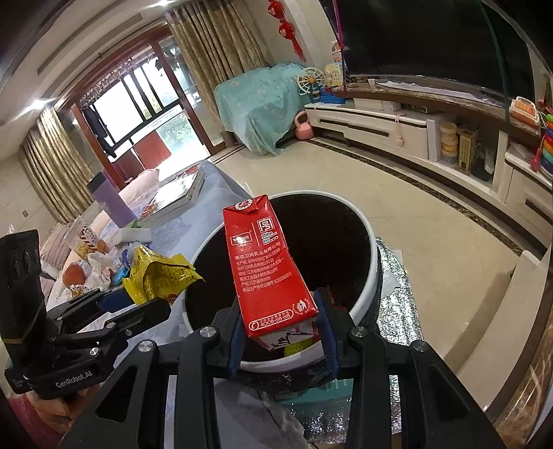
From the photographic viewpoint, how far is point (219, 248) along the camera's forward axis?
26.4cm

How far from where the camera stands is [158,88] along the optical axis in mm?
2585

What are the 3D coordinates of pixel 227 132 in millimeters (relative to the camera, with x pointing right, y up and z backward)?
(-640, 1271, -2303)

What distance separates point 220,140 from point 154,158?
1.657 m

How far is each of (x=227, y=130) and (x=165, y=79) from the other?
212.7 centimetres

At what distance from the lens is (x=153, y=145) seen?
9.979 ft

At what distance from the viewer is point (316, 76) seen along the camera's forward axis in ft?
4.399

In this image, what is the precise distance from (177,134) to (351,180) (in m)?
3.340

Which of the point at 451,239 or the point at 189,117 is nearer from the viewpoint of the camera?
the point at 451,239

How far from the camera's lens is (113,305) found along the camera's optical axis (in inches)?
5.58

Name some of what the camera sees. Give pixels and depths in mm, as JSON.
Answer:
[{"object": "bin", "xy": [371, 239], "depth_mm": 164}, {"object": "silver mat", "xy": [397, 301], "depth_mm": 403}, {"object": "red milk carton", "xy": [268, 266], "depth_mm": 104}, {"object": "yellow bag", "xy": [156, 276], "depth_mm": 142}, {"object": "purple bottle", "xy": [111, 204], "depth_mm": 427}]

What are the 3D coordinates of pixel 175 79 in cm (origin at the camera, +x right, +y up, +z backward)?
(-126.7, 190.9, -181.0)

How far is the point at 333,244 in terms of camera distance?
249 mm

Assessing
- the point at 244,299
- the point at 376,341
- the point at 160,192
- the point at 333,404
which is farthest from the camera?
the point at 160,192

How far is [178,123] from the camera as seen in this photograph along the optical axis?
9.908ft

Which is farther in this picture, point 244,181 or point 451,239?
point 244,181

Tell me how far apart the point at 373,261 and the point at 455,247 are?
730 mm

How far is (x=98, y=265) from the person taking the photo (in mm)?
300
